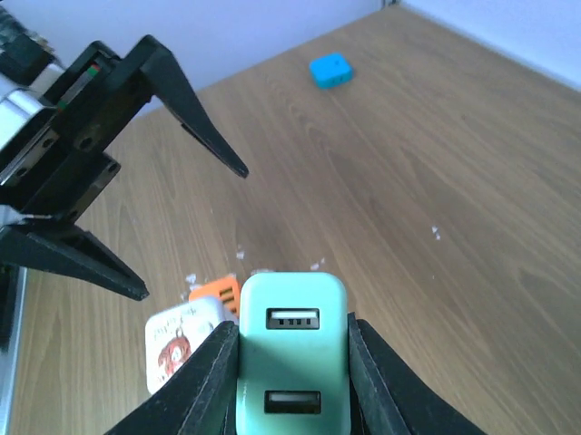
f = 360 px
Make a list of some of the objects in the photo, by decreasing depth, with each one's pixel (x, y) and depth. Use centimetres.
1. blue block: [332, 70]; 53.7 cm
2. orange plastic block: [227, 289]; 32.5 cm
3. white box: [172, 334]; 24.2 cm

